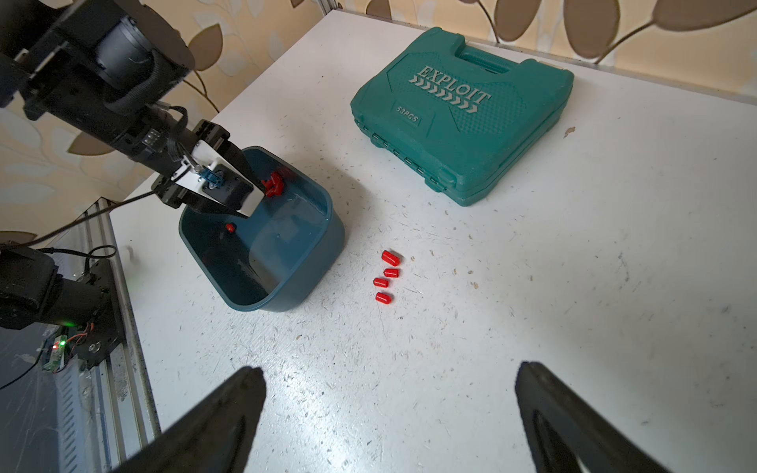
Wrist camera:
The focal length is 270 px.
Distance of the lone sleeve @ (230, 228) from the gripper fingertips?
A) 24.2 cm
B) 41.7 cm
B
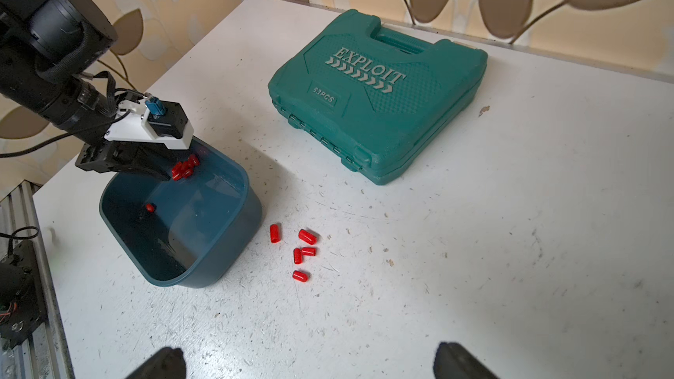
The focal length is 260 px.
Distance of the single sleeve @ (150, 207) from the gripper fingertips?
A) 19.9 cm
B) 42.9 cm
B
